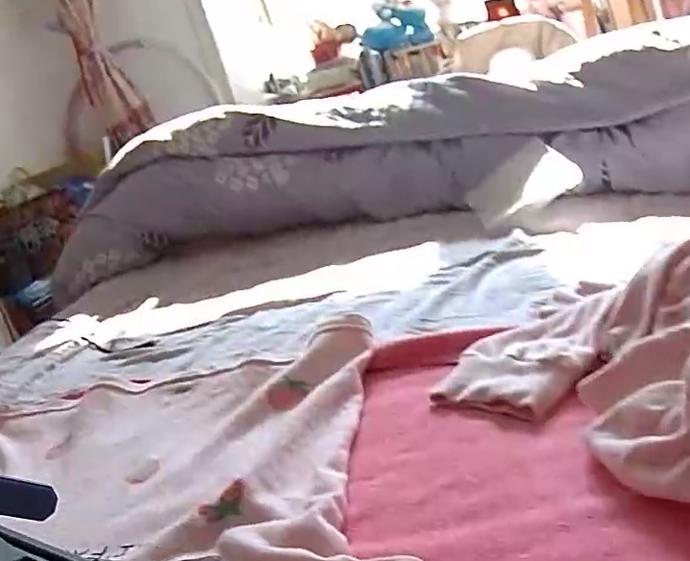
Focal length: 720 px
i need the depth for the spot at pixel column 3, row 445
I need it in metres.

roughly 0.543m

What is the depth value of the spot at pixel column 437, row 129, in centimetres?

roughly 102.9cm

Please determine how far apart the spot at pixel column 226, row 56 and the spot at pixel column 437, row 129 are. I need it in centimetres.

roughly 186.3cm

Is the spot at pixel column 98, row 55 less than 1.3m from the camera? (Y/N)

N

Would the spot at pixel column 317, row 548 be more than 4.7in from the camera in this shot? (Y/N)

Y

